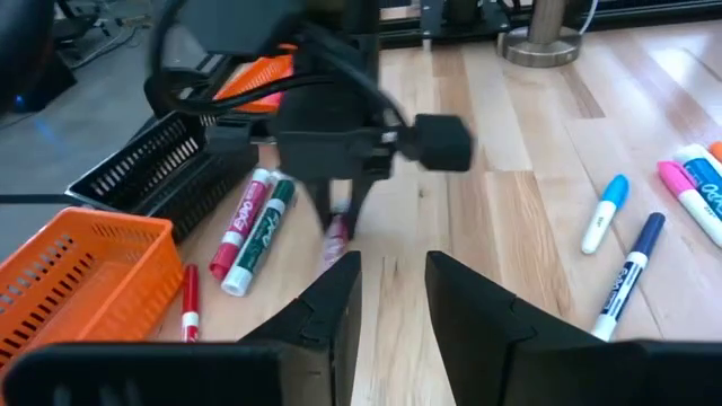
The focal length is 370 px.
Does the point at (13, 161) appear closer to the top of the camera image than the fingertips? Yes.
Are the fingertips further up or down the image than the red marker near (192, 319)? In the image, the fingertips appear further up.
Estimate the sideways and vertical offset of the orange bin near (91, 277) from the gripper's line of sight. 0.24 meters left and 0.11 meters down in the gripper frame.
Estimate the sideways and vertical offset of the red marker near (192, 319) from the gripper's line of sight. 0.13 meters left and 0.11 meters down in the gripper frame.
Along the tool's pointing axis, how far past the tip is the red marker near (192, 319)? Still 0.12 meters.
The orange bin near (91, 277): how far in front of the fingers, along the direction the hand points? I'd say 0.17 meters.
